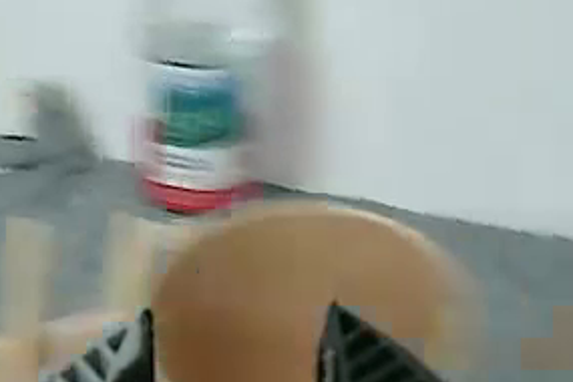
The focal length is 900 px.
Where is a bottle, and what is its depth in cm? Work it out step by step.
Pixel: (206, 21)
Edge pixels: (141, 18), (268, 22)
Apparent size = sqrt((268 - 141)^2 + (22 - 18)^2) = 127 px
True size ≈ 6.2 cm
Distance from the camera = focal length * true size / apparent size = 900 * 6.2 / 127 = 43.9 cm
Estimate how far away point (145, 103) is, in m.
0.462
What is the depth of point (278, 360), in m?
0.245
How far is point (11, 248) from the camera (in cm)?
51.7
